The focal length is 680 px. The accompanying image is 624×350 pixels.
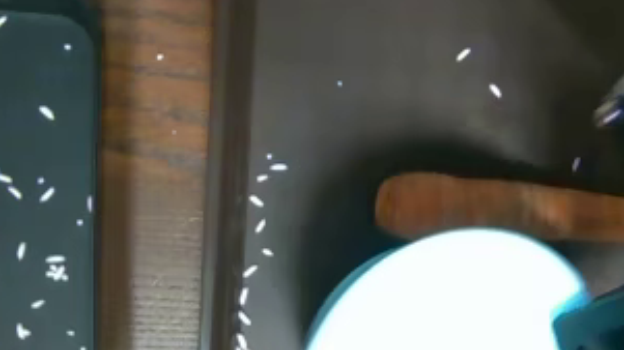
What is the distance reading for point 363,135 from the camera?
273 mm

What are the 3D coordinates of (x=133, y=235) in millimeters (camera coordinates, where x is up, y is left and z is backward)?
(-24, 69, -271)

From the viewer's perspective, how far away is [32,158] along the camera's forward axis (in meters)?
0.26

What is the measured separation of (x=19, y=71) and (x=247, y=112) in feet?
0.28

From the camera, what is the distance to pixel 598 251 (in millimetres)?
284

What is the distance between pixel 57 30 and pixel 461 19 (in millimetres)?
157

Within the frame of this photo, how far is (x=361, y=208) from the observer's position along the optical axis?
0.901 ft

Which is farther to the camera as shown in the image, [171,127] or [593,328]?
[171,127]

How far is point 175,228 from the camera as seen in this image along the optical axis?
27.2 centimetres

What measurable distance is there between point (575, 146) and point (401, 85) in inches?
3.15

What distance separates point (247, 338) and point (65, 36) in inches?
5.34

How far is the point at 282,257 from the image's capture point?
0.897 feet

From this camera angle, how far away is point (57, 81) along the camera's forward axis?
0.26 m

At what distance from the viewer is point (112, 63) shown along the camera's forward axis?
0.27 m

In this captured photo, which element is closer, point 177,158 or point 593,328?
point 593,328

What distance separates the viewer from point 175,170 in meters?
0.27

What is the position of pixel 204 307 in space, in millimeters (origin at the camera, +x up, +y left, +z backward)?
(-53, 42, -272)

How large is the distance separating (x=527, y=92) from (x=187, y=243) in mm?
153

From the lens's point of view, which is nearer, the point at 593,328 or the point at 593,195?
the point at 593,328

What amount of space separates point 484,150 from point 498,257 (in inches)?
2.01

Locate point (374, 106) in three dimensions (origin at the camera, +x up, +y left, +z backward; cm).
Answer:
(2.7, -2.6, -27.3)
